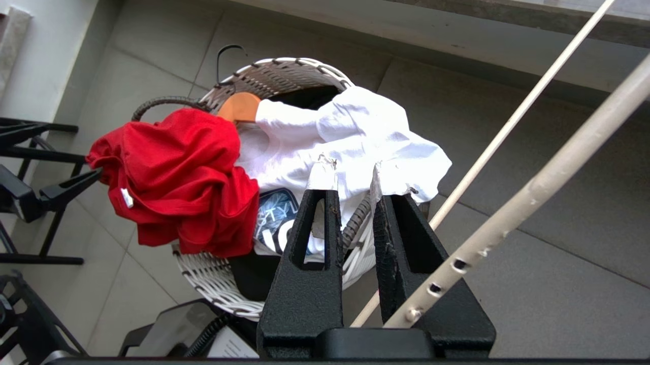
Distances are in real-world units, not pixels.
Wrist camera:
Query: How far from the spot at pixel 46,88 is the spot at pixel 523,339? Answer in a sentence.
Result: It's about 1.683m.
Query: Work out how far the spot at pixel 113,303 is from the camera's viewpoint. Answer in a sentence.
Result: The depth is 1.110m.
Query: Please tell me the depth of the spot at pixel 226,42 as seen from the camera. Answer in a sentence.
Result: I'd say 0.971m.
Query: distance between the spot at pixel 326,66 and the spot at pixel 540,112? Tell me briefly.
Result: roughly 0.420m
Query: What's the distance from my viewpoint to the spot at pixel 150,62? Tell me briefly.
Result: Around 1.146m.
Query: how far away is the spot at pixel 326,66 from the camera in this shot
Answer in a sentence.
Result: Its depth is about 0.400m.
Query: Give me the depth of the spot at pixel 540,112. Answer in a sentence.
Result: The camera is 0.579m from the spot at pixel 540,112.
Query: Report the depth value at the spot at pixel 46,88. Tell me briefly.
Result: Close to 1.241m.
